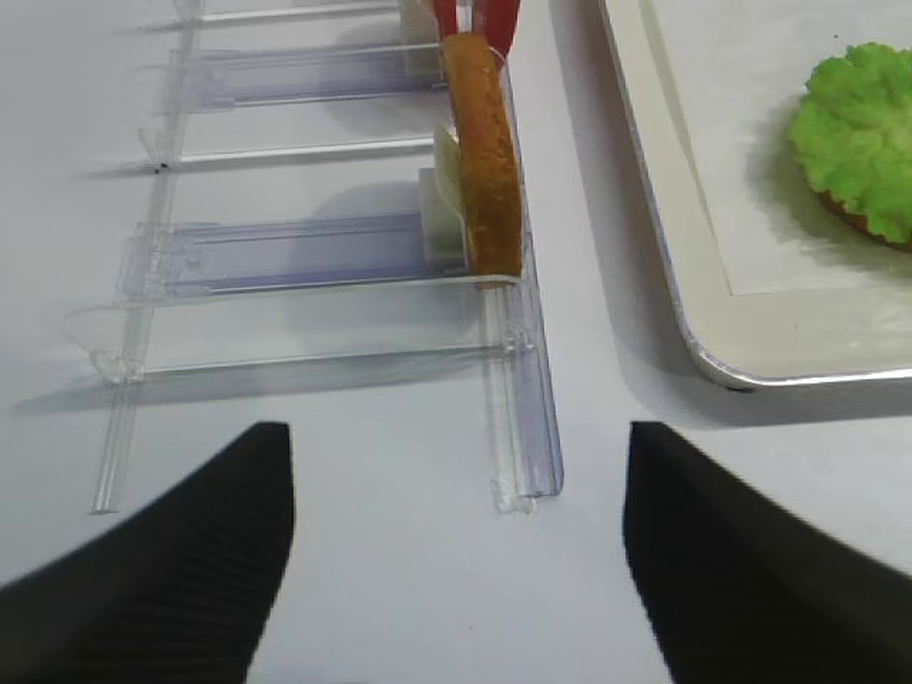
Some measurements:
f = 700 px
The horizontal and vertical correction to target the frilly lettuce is 0.176 m to the right and 0.034 m up.
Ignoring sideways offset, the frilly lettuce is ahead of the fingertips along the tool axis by 0.208 m.
